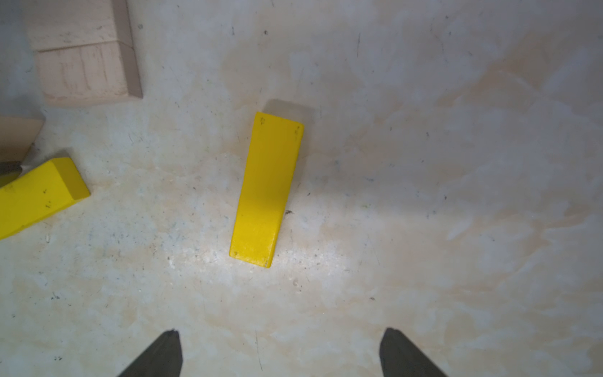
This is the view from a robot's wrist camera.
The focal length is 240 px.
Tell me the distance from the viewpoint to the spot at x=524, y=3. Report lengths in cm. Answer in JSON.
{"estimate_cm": 14}
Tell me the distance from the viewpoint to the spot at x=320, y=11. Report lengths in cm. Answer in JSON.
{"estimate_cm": 14}
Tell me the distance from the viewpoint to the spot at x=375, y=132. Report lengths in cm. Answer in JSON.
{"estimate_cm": 15}
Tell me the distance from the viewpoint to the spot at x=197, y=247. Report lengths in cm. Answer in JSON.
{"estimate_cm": 17}
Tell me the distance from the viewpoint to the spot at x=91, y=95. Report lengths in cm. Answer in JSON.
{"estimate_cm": 14}
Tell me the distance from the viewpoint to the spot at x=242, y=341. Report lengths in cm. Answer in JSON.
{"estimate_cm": 19}
